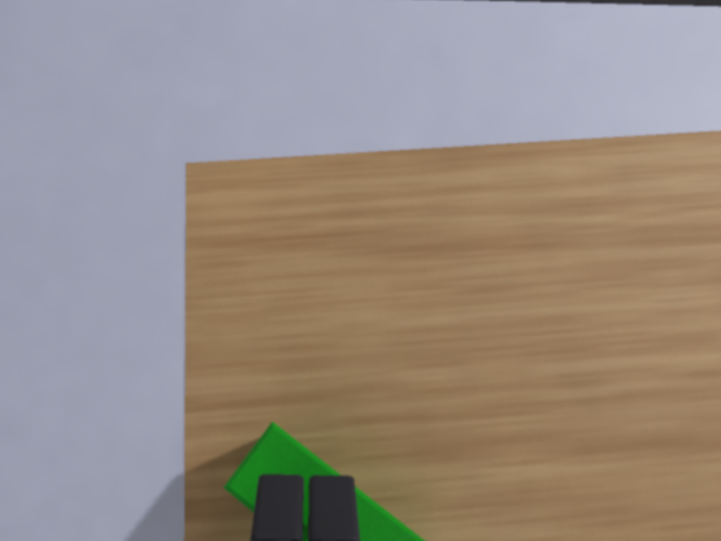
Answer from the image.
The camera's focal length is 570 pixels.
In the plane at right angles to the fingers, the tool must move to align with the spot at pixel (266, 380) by 1 centimetre to the left and 0 centimetres up.
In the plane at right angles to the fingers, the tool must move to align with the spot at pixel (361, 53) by 2 centimetres to the right and 8 centimetres up.
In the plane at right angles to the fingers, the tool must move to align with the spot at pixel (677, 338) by 10 centimetres to the right and 1 centimetre up.
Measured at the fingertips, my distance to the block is 2 centimetres.
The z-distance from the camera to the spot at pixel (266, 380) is 15 centimetres.
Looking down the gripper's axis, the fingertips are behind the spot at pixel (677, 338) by 5 centimetres.
